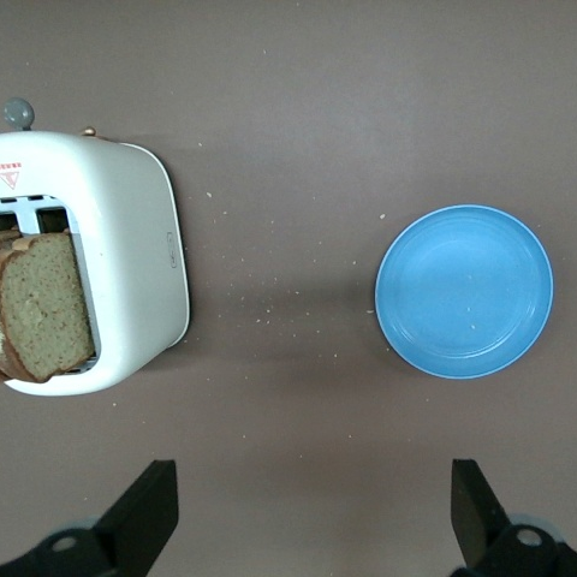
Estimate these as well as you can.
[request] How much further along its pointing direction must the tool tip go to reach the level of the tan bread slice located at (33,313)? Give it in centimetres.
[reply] approximately 17.8 centimetres
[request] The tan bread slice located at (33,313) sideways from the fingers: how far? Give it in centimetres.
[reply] 22.0 centimetres to the left
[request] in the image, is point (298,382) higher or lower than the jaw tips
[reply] higher
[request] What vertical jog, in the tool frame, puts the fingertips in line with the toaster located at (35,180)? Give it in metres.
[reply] 0.133 metres up
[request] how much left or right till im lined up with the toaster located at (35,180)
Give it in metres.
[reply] 0.234 metres to the left
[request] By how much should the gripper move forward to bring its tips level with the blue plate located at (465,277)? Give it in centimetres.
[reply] approximately 37.6 centimetres
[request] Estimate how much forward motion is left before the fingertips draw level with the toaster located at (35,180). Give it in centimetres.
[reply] approximately 21.1 centimetres
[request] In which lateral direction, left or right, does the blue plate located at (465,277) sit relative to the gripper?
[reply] right
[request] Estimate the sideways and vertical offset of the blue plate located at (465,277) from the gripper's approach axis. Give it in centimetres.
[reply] 14.8 centimetres to the right; 4.9 centimetres up
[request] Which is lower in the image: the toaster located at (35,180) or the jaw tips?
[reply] the jaw tips
